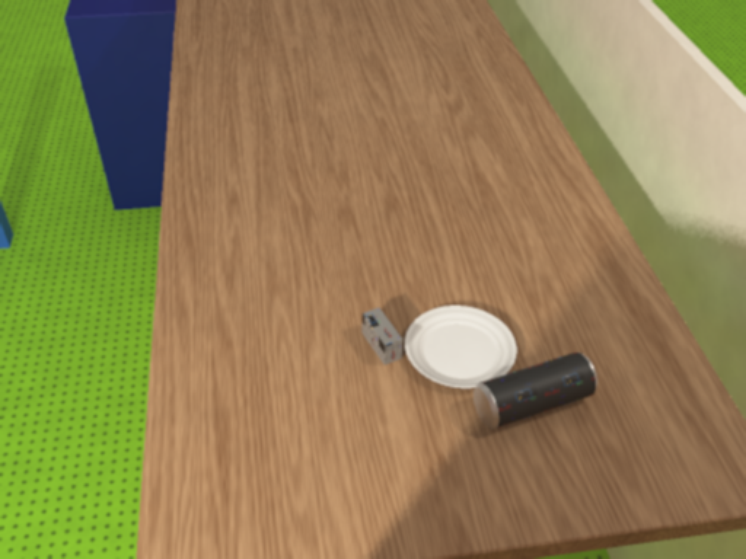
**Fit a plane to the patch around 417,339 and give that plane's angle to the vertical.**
65°

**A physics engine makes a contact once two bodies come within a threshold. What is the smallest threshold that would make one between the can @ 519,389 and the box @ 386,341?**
105 mm

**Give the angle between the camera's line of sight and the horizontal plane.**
43°

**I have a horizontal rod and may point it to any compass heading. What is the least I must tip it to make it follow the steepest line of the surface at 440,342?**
0°

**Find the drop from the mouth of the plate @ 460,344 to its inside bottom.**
10 mm

